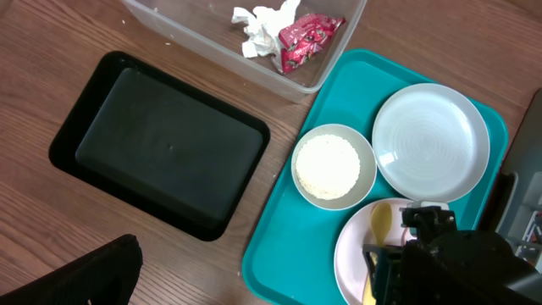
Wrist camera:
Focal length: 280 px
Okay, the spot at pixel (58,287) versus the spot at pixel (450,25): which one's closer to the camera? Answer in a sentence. Between the spot at pixel (58,287) and the spot at pixel (450,25), the one more in the foreground is the spot at pixel (58,287).
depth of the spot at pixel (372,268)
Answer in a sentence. Seen from the camera, the spot at pixel (372,268) lies at a depth of 37.6 cm.
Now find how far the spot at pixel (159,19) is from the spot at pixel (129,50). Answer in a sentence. The Euclidean distance from the spot at pixel (129,50) to the spot at pixel (159,19) measures 10.8 cm.
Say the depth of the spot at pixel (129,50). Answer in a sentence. Measured from the camera, the spot at pixel (129,50) is 43.5 cm away.
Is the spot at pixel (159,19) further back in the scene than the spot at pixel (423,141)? No.
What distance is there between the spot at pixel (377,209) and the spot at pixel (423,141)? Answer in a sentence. The spot at pixel (423,141) lies at a distance from the spot at pixel (377,209) of about 13.6 cm.
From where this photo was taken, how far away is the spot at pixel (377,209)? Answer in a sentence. The spot at pixel (377,209) is at a depth of 41.1 cm.
